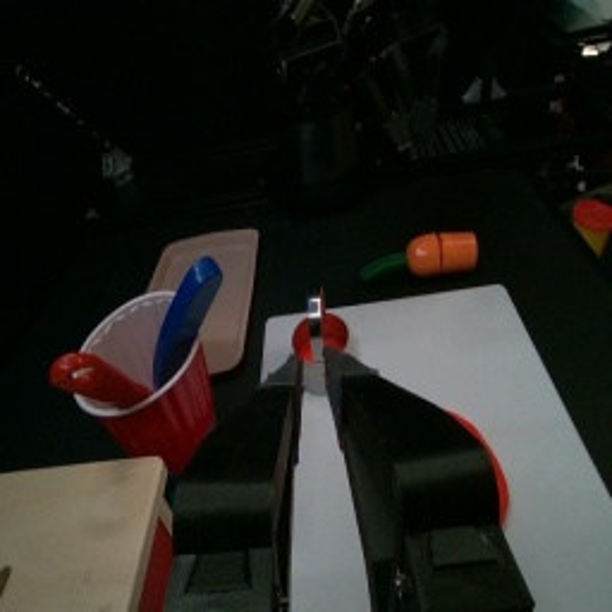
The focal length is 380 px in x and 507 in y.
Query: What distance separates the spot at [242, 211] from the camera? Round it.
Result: 55 cm
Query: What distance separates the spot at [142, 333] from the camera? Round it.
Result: 30 cm
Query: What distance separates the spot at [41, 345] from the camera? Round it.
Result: 45 cm
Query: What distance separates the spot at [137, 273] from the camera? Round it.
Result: 50 cm
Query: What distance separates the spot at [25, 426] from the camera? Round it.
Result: 38 cm
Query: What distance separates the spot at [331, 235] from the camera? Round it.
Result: 48 cm
